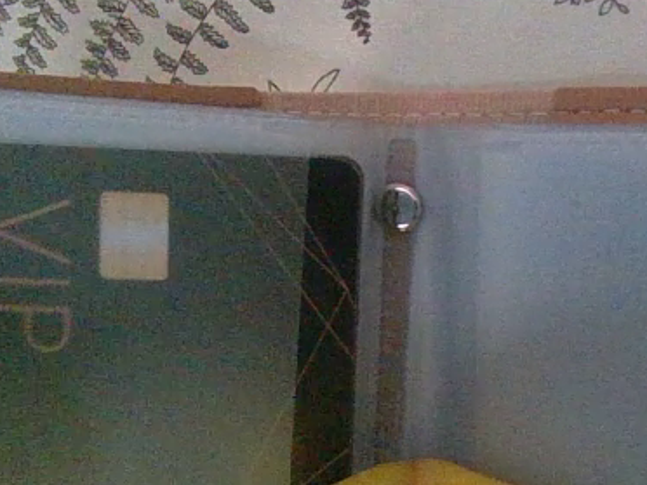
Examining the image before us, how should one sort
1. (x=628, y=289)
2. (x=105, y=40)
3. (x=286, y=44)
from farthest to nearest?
(x=105, y=40) → (x=286, y=44) → (x=628, y=289)

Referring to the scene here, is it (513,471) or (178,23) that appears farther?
(178,23)

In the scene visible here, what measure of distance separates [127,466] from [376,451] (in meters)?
0.033

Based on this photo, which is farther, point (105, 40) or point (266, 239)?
point (105, 40)

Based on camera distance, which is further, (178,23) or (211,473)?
(178,23)

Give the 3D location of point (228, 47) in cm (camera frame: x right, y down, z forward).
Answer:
(-1.5, -3.2, 11.4)

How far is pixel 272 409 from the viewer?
0.091 metres

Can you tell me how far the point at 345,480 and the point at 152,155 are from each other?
47 millimetres

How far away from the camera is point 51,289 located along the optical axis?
90mm

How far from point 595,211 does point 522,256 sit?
1.1cm

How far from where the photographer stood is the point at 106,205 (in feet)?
0.290

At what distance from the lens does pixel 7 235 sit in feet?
0.291

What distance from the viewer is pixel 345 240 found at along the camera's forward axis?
89mm

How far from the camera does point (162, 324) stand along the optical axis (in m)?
0.090

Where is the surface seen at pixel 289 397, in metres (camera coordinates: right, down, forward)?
(-0.004, 0.020, 0.091)

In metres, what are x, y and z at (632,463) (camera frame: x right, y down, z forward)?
(0.037, 0.027, 0.078)

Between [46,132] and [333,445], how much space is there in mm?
54

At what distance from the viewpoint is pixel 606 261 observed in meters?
0.079

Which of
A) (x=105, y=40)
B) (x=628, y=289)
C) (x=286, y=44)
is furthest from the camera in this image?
(x=105, y=40)

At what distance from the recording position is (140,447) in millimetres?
92

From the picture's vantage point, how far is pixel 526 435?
3.34 inches

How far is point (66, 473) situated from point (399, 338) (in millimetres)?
47
